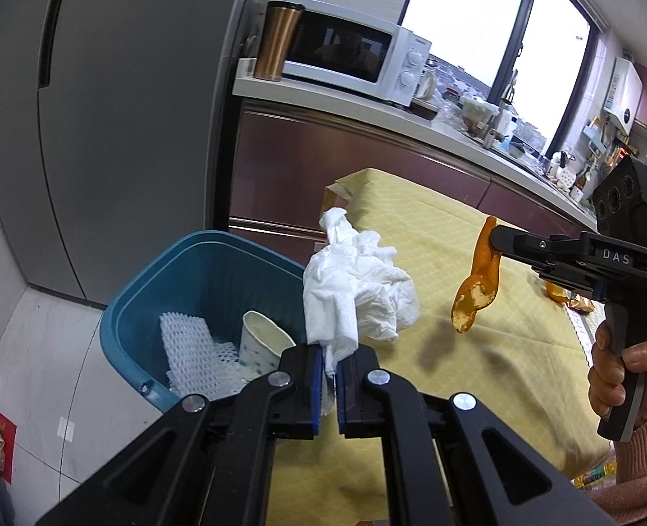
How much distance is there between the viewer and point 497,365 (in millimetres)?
198

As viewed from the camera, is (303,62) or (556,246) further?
(303,62)

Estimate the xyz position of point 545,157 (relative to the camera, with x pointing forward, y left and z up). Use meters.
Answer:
(1.320, -1.496, 0.691)

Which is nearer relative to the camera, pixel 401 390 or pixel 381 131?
pixel 401 390

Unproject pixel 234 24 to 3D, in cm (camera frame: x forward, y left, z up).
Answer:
(35.9, 17.0, 45.0)

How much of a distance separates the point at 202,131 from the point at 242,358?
0.425 metres

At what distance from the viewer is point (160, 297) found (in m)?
0.267

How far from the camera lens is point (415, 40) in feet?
1.917

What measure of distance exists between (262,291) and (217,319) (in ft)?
0.310

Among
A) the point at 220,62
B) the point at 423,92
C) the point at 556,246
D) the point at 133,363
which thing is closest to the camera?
the point at 556,246

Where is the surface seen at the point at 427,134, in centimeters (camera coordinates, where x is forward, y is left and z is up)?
(60.5, -26.0, 31.7)

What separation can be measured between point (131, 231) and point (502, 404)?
798 millimetres

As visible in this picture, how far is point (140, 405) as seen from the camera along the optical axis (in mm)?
630

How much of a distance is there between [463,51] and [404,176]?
3.283 feet

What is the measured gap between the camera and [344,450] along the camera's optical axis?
12.7 centimetres

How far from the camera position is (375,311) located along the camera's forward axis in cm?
13.1

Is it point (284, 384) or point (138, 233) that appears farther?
point (138, 233)

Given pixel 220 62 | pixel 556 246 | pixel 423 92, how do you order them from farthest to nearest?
pixel 423 92 → pixel 220 62 → pixel 556 246

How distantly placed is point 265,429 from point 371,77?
0.841 metres

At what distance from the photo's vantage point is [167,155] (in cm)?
48.6

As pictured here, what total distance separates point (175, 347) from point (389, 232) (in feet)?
0.898

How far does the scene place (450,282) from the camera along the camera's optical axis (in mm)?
271

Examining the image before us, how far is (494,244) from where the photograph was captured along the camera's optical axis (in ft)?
0.544
